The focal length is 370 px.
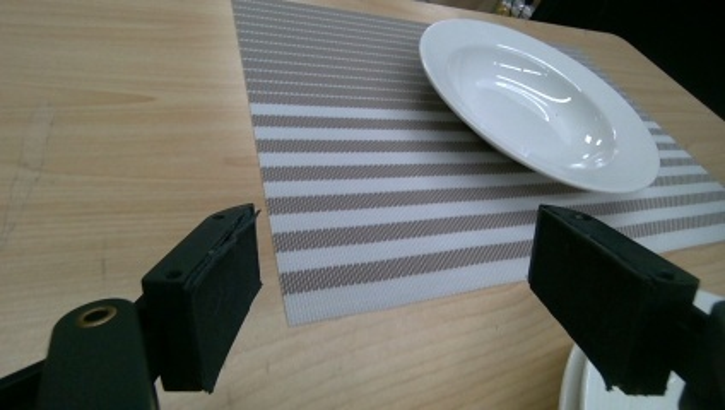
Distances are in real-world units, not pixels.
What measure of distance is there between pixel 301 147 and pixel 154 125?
0.08m

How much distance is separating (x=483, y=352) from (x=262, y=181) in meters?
0.14

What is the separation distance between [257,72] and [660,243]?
331 mm

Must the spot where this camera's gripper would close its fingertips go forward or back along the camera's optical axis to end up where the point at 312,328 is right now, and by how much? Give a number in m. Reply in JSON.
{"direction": "forward", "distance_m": 0.052}

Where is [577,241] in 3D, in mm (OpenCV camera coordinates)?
(47, 8, 81)

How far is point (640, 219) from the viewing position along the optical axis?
29.6 centimetres

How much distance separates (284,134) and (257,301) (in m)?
0.11

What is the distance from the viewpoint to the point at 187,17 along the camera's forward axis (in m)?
0.28

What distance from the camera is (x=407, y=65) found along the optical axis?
1.096ft

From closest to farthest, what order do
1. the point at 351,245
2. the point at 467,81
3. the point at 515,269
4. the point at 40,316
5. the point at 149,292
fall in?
the point at 149,292
the point at 40,316
the point at 351,245
the point at 515,269
the point at 467,81

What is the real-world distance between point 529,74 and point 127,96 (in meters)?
0.33

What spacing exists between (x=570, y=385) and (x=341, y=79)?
0.796 ft

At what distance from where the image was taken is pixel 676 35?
3.311 ft

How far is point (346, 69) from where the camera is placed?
0.984 feet

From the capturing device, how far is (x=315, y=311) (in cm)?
17.0

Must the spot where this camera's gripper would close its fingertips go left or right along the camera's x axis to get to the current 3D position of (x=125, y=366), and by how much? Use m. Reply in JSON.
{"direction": "left", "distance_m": 0.043}

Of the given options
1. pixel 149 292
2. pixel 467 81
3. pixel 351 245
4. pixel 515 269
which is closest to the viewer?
pixel 149 292

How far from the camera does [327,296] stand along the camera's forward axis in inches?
6.92

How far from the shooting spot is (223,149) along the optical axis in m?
0.21

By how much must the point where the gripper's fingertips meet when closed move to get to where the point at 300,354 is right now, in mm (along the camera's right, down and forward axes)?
(-36, 57, 44)

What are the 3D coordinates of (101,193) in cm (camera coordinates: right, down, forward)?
(-12.3, -0.5, 17.4)

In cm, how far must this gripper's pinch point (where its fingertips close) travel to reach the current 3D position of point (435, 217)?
12.0

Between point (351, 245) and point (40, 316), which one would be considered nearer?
point (40, 316)

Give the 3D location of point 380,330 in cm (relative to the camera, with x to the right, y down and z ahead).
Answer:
(0.9, 5.9, 17.4)

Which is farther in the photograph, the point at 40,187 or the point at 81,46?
the point at 81,46

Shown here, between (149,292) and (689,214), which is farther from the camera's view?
(689,214)

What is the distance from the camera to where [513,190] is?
0.27 m
